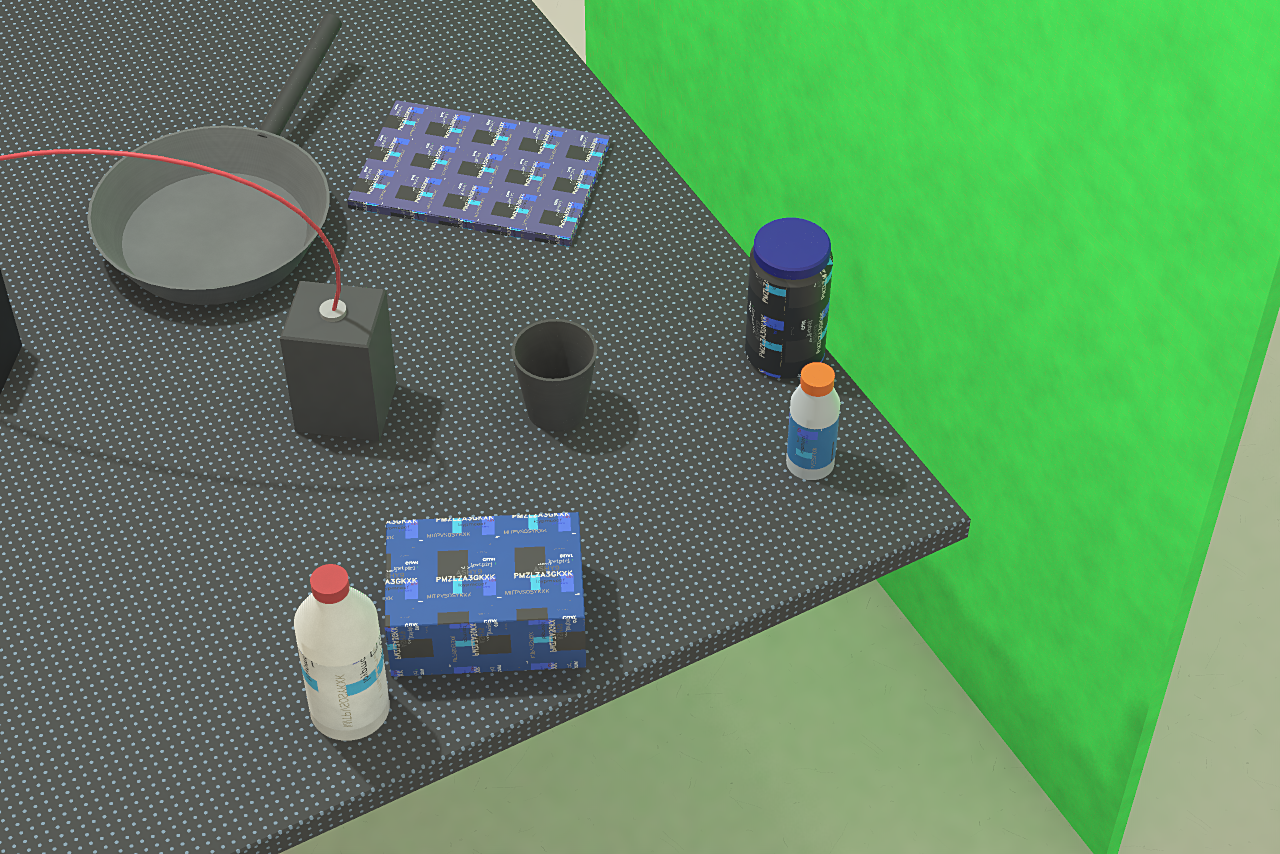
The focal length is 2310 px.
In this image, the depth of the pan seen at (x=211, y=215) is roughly 7.7 feet.
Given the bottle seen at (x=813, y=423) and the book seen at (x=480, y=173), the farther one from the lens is the book.
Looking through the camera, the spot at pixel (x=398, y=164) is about 7.9 feet away.
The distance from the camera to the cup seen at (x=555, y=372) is 7.2 feet.
